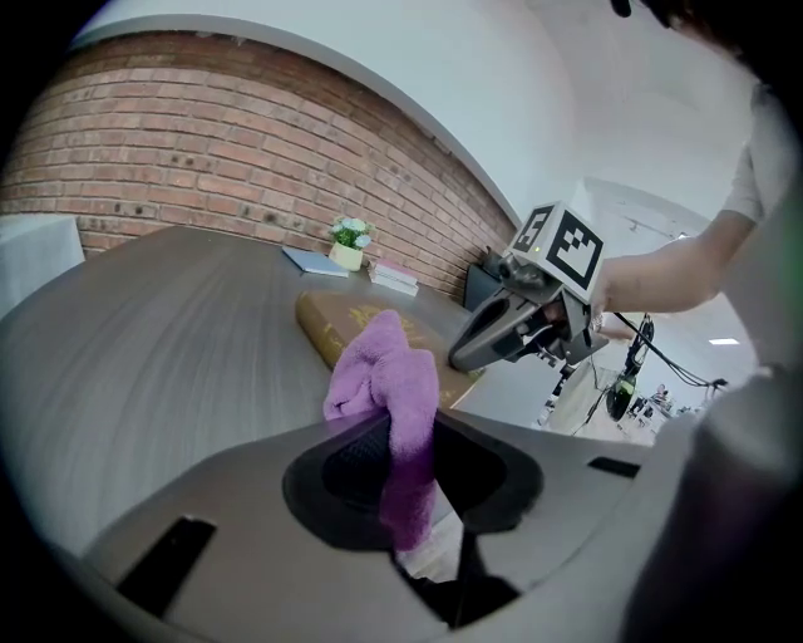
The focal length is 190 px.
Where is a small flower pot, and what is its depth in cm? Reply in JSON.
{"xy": [346, 258], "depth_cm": 62.3}
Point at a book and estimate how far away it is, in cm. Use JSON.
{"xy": [389, 281], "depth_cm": 64.9}
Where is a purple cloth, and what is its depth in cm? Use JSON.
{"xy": [378, 373], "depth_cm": 9.7}
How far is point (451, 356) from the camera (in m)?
0.20
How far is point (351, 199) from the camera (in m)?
0.66
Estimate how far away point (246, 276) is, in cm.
28.8
